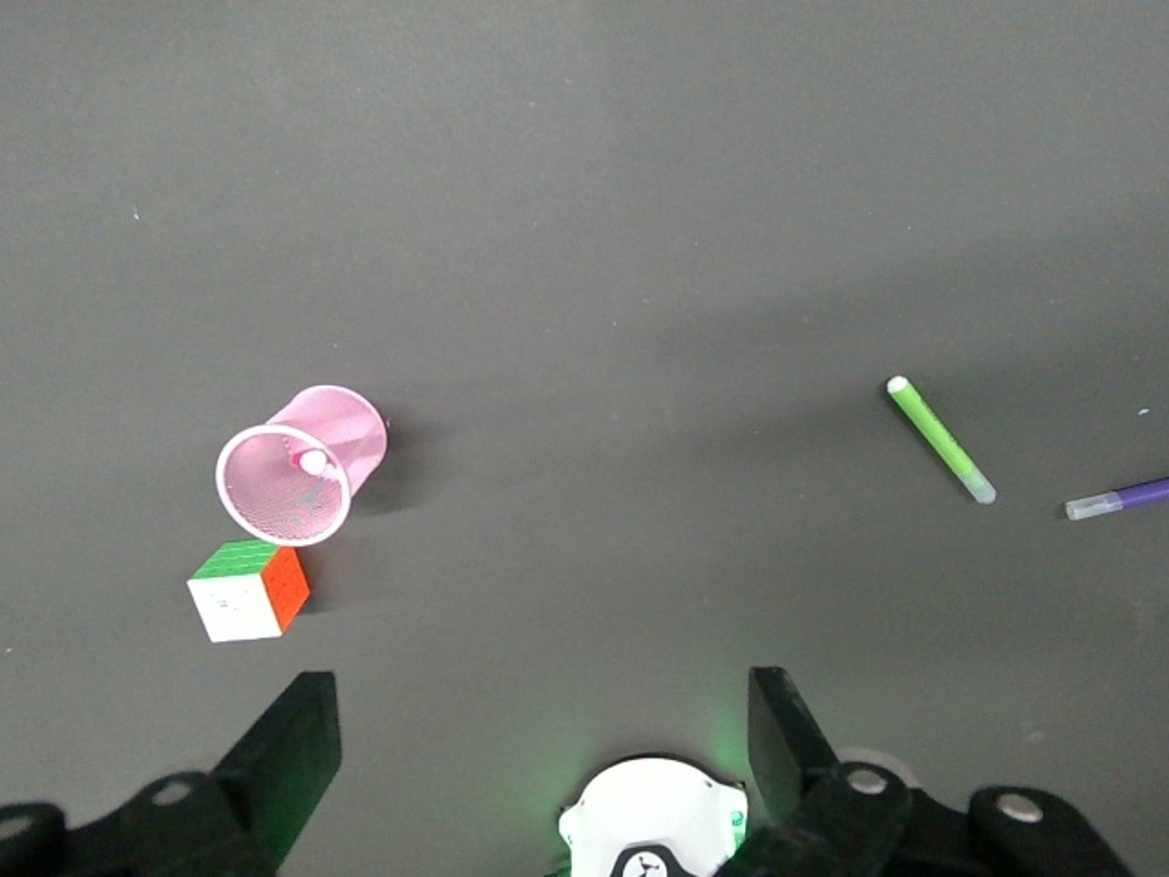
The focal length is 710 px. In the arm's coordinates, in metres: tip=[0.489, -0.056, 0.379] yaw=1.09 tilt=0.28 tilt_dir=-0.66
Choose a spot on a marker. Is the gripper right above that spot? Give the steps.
Marker: pixel (906, 397)
Spot straight below the gripper: (600, 344)
Offset right in the picture ~ 0.224 m
Offset up in the picture ~ -0.039 m
Picture right, in the arm's axes = (cos(yaw), sin(yaw)) = (cos(1.09), sin(1.09)) = (0.462, 0.887)
Picture up, in the arm's axes = (-sin(yaw), cos(yaw)) = (-0.887, 0.462)
Move = offset right * picture right + offset up * picture up = 0.224 * (0.462, 0.887) + (-0.039) * (-0.887, 0.462) = (0.138, 0.181) m
Target = tip + move = (0.489, -0.056) + (0.138, 0.181) = (0.627, 0.125) m
Length of the move = sqrt(0.138**2 + 0.181**2) = 0.228 m
Lined up (within 0.02 m)? 0.228 >= 0.02, so no
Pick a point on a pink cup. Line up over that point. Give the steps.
Pink cup: pixel (289, 474)
Spot straight below the gripper: (600, 344)
Offset right in the picture ~ -0.235 m
Offset up in the picture ~ -0.086 m
Picture right, in the arm's axes = (cos(yaw), sin(yaw)) = (cos(1.09), sin(1.09)) = (0.462, 0.887)
Picture up, in the arm's axes = (-sin(yaw), cos(yaw)) = (-0.887, 0.462)
Move = offset right * picture right + offset up * picture up = -0.235 * (0.462, 0.887) + (-0.086) * (-0.887, 0.462) = (-0.032, -0.248) m
Target = tip + move = (0.489, -0.056) + (-0.032, -0.248) = (0.457, -0.304) m
Length of the move = sqrt((-0.032)**2 + (-0.248)**2) = 0.250 m
Lined up before the move (within 0.02 m)? 0.250 >= 0.02, so no
